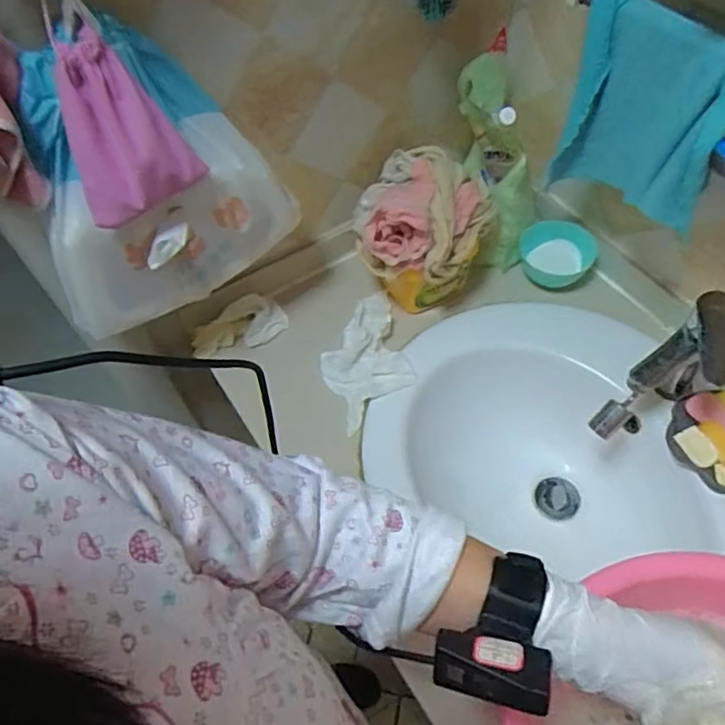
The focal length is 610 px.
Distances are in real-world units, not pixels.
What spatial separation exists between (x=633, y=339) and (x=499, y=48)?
0.404 metres

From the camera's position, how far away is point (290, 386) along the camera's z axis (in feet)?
2.546

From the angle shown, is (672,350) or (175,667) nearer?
(175,667)

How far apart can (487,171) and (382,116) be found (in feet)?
0.561

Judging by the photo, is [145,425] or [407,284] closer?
[145,425]

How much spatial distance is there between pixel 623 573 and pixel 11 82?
665mm

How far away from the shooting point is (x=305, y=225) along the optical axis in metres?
0.846

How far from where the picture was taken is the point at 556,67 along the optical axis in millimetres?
776

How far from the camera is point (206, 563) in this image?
321 mm

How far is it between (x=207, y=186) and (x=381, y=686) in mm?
1077

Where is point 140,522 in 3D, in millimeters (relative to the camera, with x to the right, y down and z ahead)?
(-100, 72, 275)

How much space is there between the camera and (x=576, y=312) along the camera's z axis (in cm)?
81.6

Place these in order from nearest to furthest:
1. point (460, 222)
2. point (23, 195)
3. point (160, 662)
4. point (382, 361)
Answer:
point (160, 662), point (23, 195), point (460, 222), point (382, 361)

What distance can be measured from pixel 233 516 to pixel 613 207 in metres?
0.734

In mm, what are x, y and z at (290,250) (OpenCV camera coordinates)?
(-101, -157, 861)

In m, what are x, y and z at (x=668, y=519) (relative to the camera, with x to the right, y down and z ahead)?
(0.391, 0.200, 0.781)

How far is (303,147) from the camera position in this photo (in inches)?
29.68

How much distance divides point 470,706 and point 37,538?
0.493 meters

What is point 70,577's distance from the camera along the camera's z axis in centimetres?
24.1

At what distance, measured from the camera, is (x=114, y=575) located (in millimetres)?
255

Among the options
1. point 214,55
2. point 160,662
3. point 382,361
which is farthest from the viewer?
point 382,361

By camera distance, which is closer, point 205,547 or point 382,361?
point 205,547

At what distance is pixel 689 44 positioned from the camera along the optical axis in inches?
20.81
